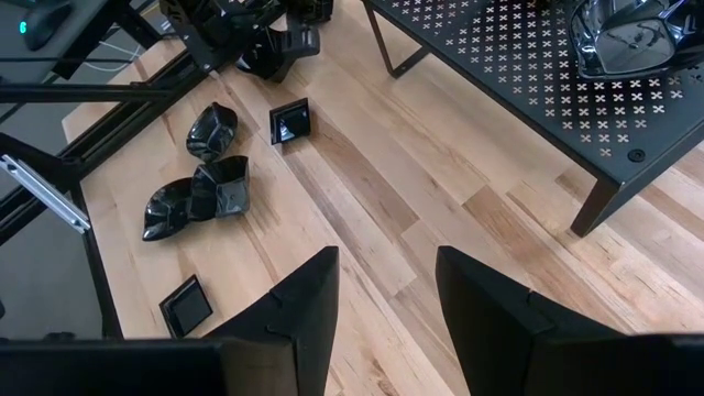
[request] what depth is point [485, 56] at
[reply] 12.0 inches.
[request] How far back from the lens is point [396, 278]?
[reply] 15.5 inches.
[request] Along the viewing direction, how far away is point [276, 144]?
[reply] 20.4 inches.
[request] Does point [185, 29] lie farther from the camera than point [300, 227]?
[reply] Yes.
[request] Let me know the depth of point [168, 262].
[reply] 19.7 inches.
